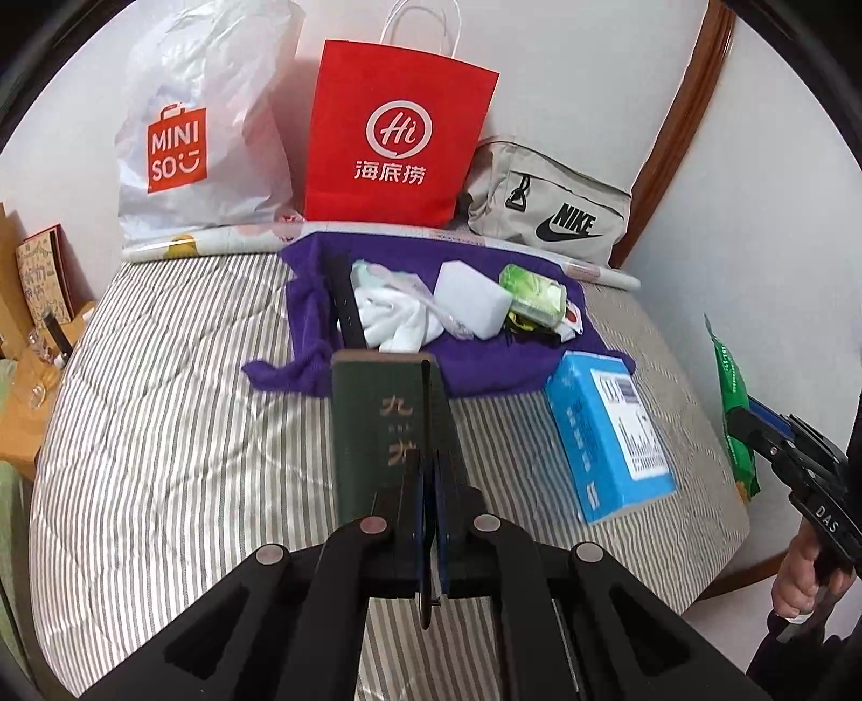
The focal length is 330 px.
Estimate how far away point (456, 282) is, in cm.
33.2
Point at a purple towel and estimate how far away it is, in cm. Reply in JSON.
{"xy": [474, 368], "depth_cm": 28.2}
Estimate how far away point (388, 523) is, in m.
0.08
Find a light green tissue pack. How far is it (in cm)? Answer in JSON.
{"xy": [540, 297], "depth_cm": 32.8}
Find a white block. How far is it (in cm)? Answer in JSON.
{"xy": [465, 293], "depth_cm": 32.8}
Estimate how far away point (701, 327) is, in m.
0.53
